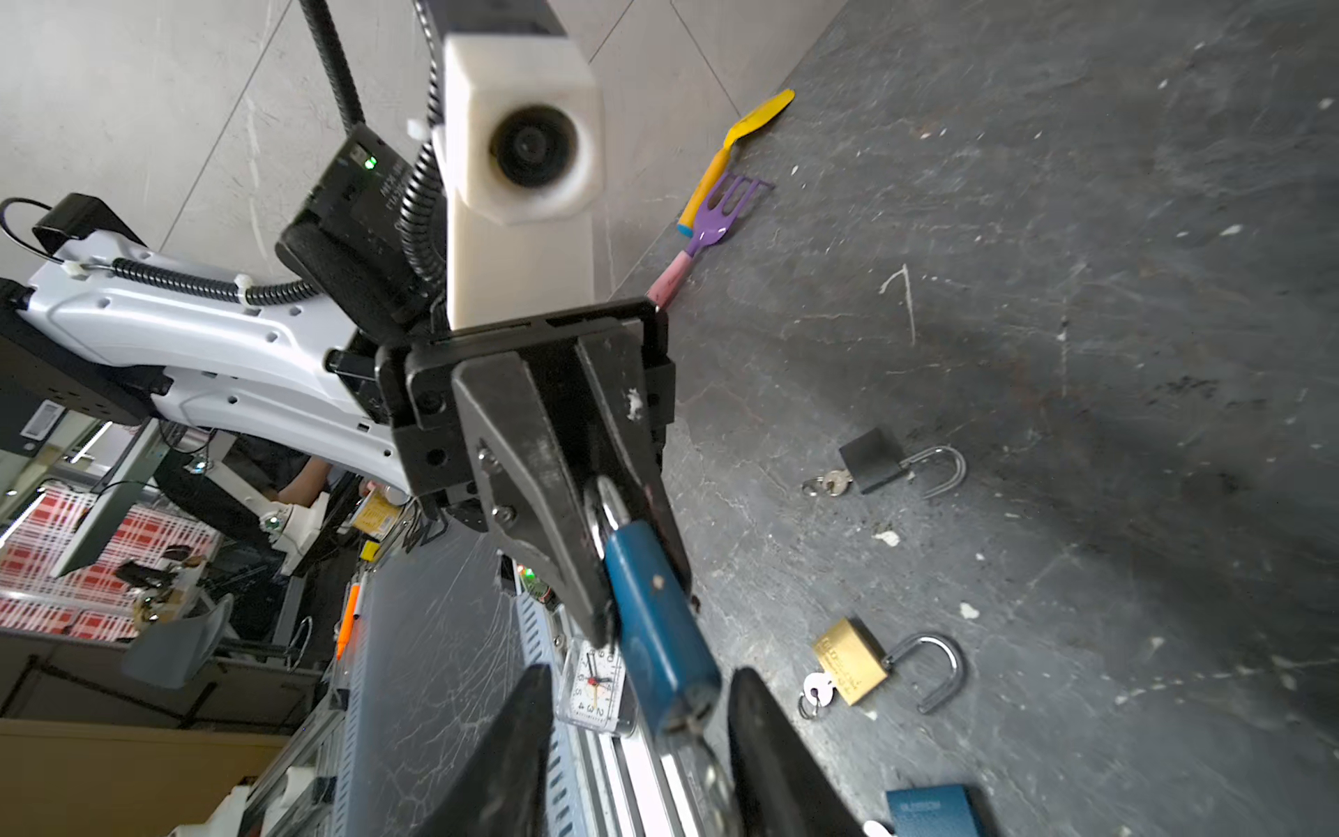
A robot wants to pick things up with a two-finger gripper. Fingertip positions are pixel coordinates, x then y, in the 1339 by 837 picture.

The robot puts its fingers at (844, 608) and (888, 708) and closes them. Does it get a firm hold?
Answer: Yes

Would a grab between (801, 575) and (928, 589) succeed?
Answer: No

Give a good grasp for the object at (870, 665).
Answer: [[794, 637], [921, 693]]

